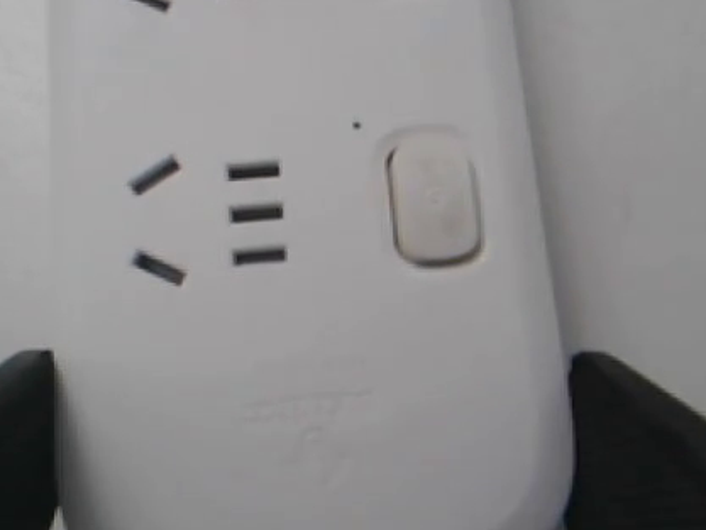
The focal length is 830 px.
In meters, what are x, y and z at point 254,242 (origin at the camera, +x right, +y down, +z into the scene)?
(-0.013, -0.003, 0.111)

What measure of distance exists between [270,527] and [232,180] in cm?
4.5

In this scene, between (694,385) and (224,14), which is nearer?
(224,14)

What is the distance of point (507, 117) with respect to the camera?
0.117m

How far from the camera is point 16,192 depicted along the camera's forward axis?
0.478ft

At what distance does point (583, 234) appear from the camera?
5.80 inches

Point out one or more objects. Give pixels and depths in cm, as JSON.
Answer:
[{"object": "power strip", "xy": [303, 280], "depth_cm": 11.0}]

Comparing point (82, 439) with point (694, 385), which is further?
point (694, 385)

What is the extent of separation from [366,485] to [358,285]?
25mm

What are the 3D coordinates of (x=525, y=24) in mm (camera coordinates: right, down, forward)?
(32, -44, 153)

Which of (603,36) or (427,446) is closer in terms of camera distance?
(427,446)

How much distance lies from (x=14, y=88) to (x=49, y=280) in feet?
0.119

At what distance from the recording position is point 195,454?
106mm

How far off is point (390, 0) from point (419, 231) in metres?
0.033

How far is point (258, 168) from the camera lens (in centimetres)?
11.3

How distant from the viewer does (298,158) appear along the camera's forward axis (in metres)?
0.112

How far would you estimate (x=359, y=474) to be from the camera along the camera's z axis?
108 millimetres

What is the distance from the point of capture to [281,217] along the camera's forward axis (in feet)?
0.366
